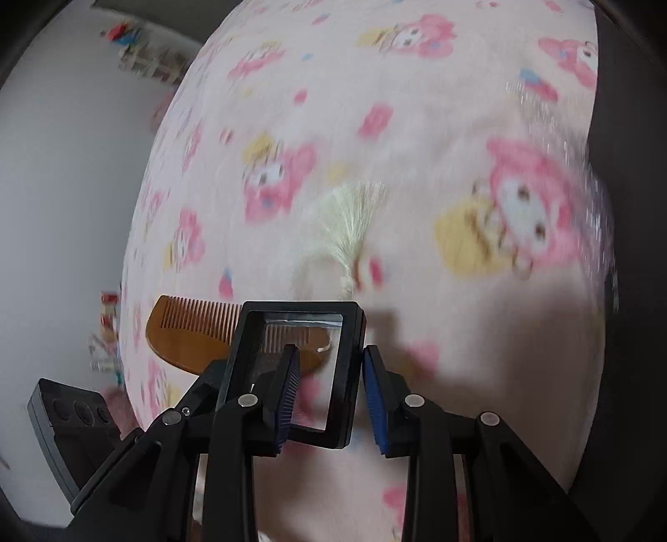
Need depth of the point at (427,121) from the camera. 13.5 centimetres
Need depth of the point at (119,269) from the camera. 129.9 centimetres
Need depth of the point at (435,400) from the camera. 11.8 centimetres
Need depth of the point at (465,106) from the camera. 12.0 centimetres
